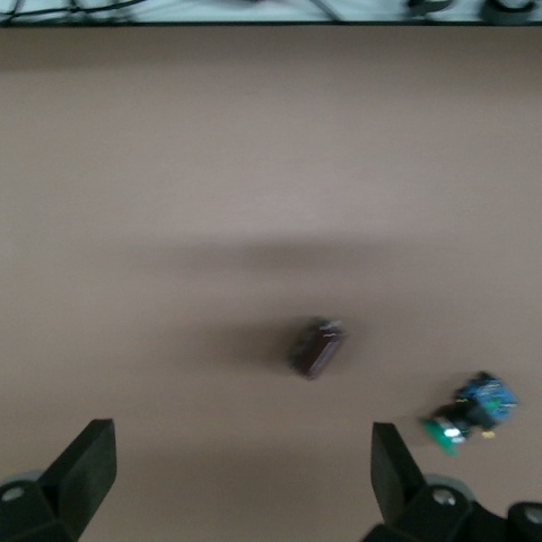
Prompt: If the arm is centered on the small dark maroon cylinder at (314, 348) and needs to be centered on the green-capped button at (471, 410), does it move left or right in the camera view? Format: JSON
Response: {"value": "right"}

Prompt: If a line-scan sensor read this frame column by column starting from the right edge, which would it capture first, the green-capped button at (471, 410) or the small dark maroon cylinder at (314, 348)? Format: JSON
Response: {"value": "the green-capped button"}

